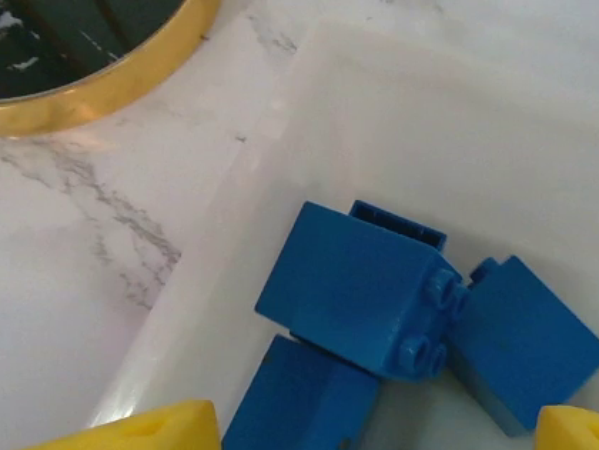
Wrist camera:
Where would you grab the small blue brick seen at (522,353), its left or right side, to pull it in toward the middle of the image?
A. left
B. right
A

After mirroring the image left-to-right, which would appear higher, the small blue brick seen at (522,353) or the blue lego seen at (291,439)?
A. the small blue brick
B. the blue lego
A

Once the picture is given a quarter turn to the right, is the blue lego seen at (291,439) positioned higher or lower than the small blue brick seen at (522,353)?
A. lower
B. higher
B

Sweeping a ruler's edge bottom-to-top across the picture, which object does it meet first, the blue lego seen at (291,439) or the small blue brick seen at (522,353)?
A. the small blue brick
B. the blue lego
B

